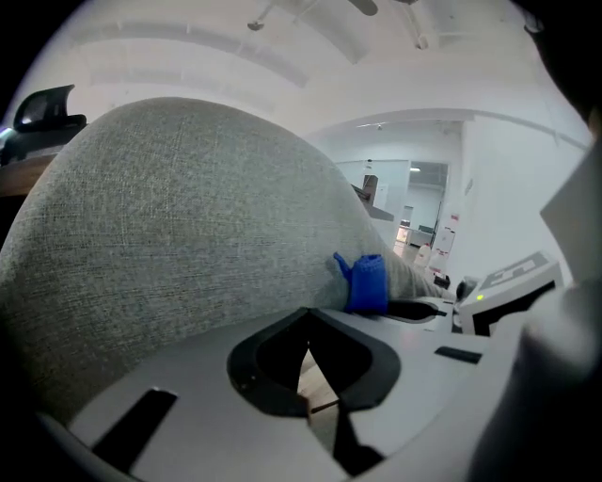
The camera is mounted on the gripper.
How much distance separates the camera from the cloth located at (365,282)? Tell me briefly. The cloth located at (365,282) has a depth from the camera of 5.6 inches.
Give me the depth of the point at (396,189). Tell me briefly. In camera coordinates, the point at (396,189) has a depth of 116.2 inches.
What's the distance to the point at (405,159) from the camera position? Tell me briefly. In camera coordinates, the point at (405,159) has a depth of 104.2 inches.
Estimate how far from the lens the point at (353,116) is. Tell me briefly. Measured from the camera, the point at (353,116) is 64.4 inches away.
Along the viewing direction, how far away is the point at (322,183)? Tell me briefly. Relative to the camera, the point at (322,183) sits at a depth of 5.8 inches.
